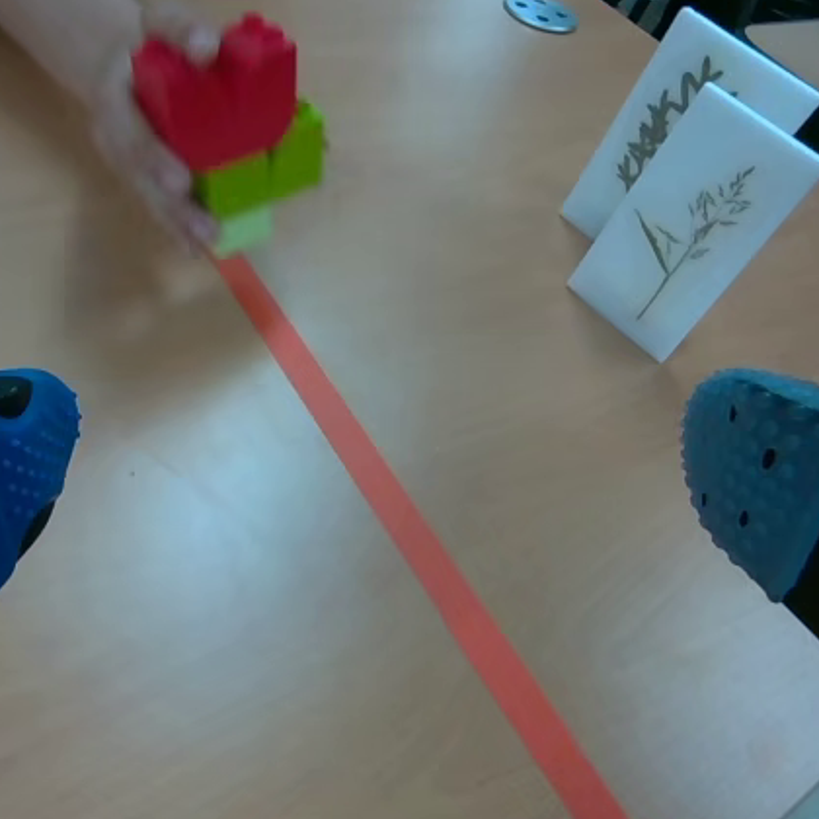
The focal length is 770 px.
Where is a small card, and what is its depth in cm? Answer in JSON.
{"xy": [728, 176], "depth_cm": 39.1}
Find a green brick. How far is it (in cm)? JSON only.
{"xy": [242, 231], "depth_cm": 38.2}
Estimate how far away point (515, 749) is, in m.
0.29
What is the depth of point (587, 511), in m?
0.37
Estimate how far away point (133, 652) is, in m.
0.28
